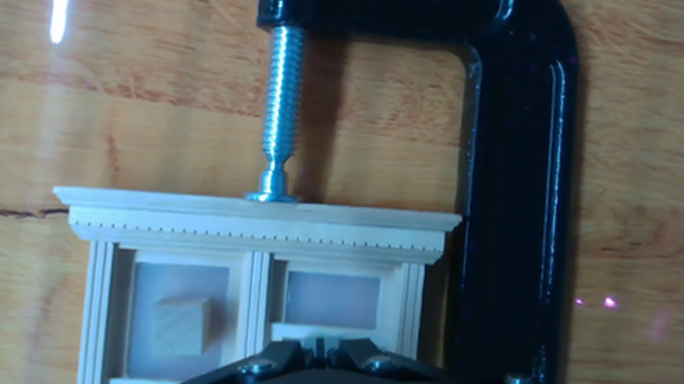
Can you tell how far the spot at pixel [190, 96] is from the camera? Use a full sentence.
The range from the camera to the spot at pixel [190, 96] is 27.1 cm.
What's the z-distance of the small wooden knob at [181, 323] from the camera? Use a full sentence.
The z-distance from the camera to the small wooden knob at [181, 323] is 25.1 cm.
What's the range from the camera to the clamp screw at [283, 110]? Use a full sentence.
The range from the camera to the clamp screw at [283, 110] is 24.9 cm.
quick q: the spot at pixel [314, 3] under 46 cm from the cam? Yes or no?
yes
How far does the spot at pixel [140, 39] lie from the point of view of this shot? Use a full sentence.
The image puts the spot at pixel [140, 39] at a depth of 26.9 cm.
Range to the spot at pixel [446, 135]? Use a full sentence.
The distance between the lens and the spot at pixel [446, 135] is 27.5 cm.
If I drew a straight line from the small wooden knob at [181, 323] to the spot at pixel [110, 223], how long would it be? Use a full sentence.
The distance of the small wooden knob at [181, 323] from the spot at pixel [110, 223] is about 4.9 cm.
